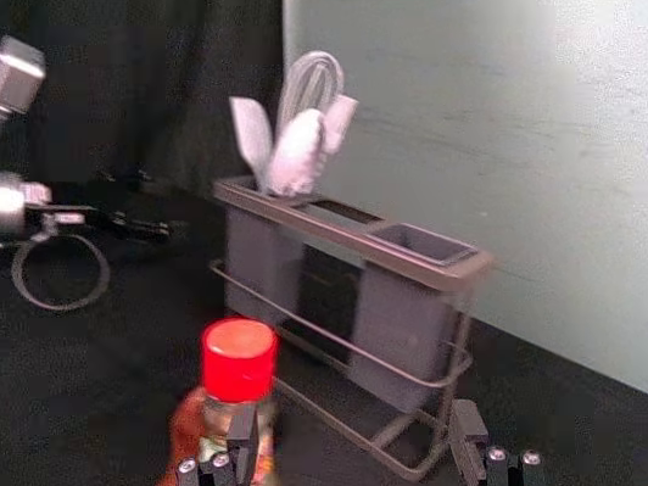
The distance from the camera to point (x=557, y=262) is 79.7cm.
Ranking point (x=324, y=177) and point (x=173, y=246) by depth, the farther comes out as point (x=324, y=177).
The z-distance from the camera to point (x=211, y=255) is 64.7cm.
